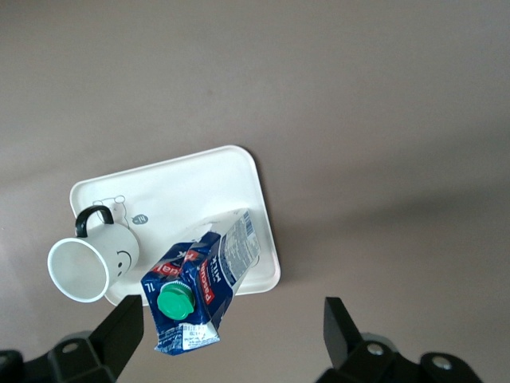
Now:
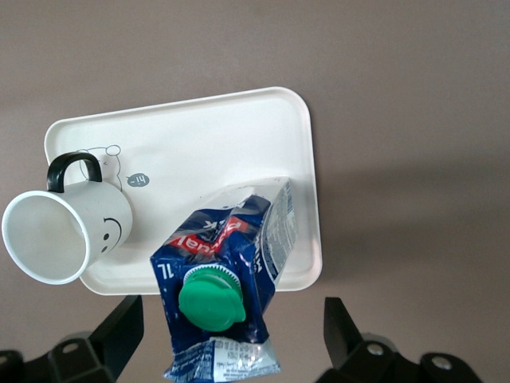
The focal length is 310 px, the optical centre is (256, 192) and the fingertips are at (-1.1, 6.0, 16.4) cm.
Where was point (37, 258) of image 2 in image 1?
[74, 285]
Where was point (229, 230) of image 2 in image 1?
[185, 260]
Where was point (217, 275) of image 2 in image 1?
[177, 287]
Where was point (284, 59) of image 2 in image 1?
[232, 124]
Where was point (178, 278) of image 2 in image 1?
[157, 291]
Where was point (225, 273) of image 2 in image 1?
[181, 286]
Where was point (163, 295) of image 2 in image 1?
[149, 301]
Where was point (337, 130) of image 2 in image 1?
[278, 171]
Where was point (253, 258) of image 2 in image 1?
[209, 273]
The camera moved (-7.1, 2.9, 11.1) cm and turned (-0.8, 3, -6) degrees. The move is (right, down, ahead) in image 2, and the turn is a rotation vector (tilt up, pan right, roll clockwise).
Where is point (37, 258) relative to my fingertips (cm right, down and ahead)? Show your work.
In image 1: (74, 285)
Lens distortion: small
Corrected for the turn = (74, 285) rotated by (0.8, -3, 6) degrees = (43, 262)
Shift in x = 43 - 37 = 6 px, too small to triangulate
Depth: about 31.6 cm
Right of the camera: about -22.7 cm
Down from the camera: about 6.8 cm
Offset = (right, down, depth) - fingertips = (-22.7, 6.8, 31.6) - (-1.1, 6.0, 16.4) = (-21.6, 0.8, 15.2) cm
Between the fingers? no
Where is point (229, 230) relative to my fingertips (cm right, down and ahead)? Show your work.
In image 1: (185, 260)
Lens distortion: small
Corrected for the turn = (185, 260) rotated by (0.8, -3, 6) degrees = (161, 248)
Shift in x = 161 - 229 = -68 px
Pixels from centre = 161 - 256 = -95 px
Depth = (focal length * move right - pixels from centre * move ahead) / shift = (310 * (-7.1) - (-95) * 11.1) / (-68) = (-2201 - (-1054.5)) / (-68) = -1146.5 / (-68) = 16.9 cm
Right of the camera = (x - centre x) * depth / focal length = (229 - 256) * 16.9 / 310 = -1.5 cm
Down from the camera = (y - centre y) * depth / focal length = (230 - 192) * 16.9 / 310 = 2.1 cm
Offset = (right, down, depth) - fingertips = (-1.5, 2.1, 16.9) - (-1.1, 6.0, 16.4) = (-0.4, -3.9, 0.5) cm
Between the fingers? no
